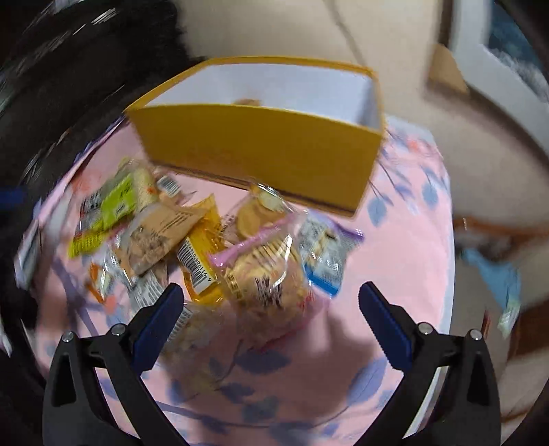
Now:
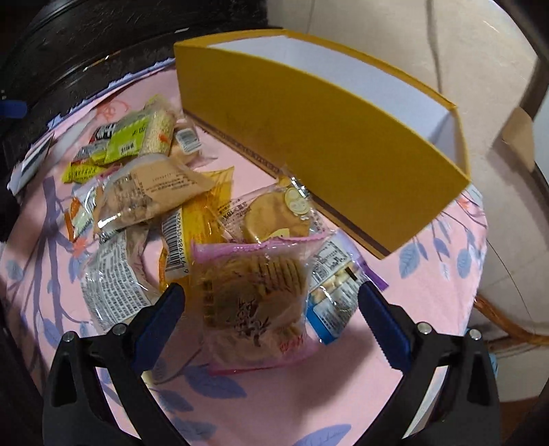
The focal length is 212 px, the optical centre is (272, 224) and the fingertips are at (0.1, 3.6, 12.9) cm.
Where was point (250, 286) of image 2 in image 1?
[259, 267]
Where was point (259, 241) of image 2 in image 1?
[252, 236]
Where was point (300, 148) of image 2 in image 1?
[256, 160]
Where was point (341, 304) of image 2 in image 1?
[332, 263]
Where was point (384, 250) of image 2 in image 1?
[350, 210]
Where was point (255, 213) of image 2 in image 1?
[243, 220]
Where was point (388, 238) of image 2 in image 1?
[349, 200]
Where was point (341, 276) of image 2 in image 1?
[324, 241]
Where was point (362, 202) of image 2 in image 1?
[316, 182]
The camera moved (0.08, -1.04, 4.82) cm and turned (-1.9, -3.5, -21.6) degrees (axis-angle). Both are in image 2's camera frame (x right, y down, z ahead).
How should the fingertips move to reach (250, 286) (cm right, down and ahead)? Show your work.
In image 1: (259, 267)
Lens distortion: small
With the camera's turn undone = (259, 267) rotated by (1.9, 3.5, 21.6) degrees = (258, 254)
Disparity in y = 254 - 286 = -32 px
Pixels from centre = 254 - 224 = 30 px
Depth = (focal length * move down - pixels from centre * move ahead) / disparity = (212 * (-1.04) - 30 * 4.82) / (-32) = (-220.48 - 144.6) / (-32) = -365.08 / (-32) = 11.4 cm
Right of the camera ~ -1.2 cm
Down from the camera ~ 3.5 cm
Offset = (right, down, depth) - fingertips = (-1.2, 3.5, 11.4) - (0.1, 3.6, 12.9) = (-1.3, -0.1, -1.5) cm
Between the fingers? yes
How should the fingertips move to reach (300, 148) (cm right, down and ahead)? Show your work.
In image 1: (256, 160)
Lens distortion: small
With the camera's turn undone = (256, 160) rotated by (1.9, 3.5, 21.6) degrees = (295, 153)
Disparity in x = 295 - 300 = -5 px, too small to triangulate
Depth ~ 16.3 cm
Right of the camera ~ 2.2 cm
Down from the camera ~ -6.2 cm
Offset = (right, down, depth) - fingertips = (2.2, -6.2, 16.3) - (0.1, 3.6, 12.9) = (2.1, -9.8, 3.4) cm
Between the fingers? no
